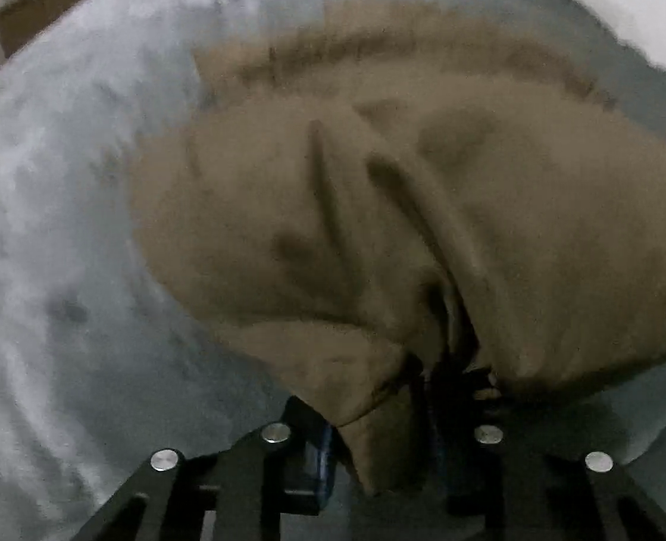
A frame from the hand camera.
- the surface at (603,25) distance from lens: 89.7 cm
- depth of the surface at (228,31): 42.2 cm
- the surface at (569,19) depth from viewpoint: 85.8 cm
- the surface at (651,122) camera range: 45.7 cm
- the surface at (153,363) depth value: 16.3 cm
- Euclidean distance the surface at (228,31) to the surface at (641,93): 86.7 cm
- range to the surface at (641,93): 54.6 cm
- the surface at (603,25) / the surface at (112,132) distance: 162.4 cm
